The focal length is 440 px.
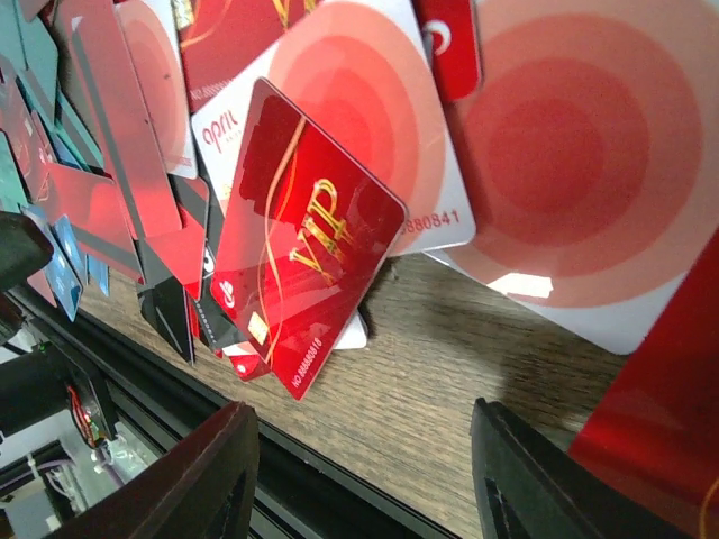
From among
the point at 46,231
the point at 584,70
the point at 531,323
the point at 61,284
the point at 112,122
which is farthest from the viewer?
the point at 61,284

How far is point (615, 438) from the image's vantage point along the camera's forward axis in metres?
0.080

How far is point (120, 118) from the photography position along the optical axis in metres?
0.170

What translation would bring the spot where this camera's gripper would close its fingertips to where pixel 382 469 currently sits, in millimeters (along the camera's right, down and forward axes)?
(6, 28, 41)

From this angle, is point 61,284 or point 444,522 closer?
point 444,522

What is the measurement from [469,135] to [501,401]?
2.25 inches

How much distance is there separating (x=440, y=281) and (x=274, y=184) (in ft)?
0.171

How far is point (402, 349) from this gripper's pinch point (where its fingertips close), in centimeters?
2.4

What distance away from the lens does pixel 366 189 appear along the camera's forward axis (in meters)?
0.096

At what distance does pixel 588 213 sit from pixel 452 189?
0.079 feet

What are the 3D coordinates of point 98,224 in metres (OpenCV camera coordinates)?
(-0.136, -0.024, 0.229)

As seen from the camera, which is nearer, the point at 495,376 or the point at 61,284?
the point at 495,376

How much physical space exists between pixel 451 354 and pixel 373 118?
55 mm

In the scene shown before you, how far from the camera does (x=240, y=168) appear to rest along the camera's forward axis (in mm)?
125

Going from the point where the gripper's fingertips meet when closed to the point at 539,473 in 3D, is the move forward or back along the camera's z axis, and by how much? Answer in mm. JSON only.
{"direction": "back", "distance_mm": 31}

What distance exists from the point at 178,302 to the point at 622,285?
17.5 cm

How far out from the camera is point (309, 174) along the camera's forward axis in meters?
0.107

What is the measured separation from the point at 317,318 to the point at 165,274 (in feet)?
0.335

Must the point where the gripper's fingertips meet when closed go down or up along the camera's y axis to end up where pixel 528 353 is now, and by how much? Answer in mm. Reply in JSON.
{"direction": "up", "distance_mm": 18}

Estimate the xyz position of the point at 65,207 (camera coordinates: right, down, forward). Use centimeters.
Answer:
(-17.2, -3.7, 25.6)

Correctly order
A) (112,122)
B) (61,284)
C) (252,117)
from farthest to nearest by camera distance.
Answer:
(61,284)
(112,122)
(252,117)

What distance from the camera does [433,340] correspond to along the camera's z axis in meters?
0.103

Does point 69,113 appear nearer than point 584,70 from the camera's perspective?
No

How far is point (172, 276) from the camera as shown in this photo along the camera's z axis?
190 millimetres

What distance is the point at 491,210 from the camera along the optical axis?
0.081 meters

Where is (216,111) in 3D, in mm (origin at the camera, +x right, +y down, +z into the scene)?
(-41, -45, 125)

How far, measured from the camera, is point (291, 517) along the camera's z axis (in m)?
0.180
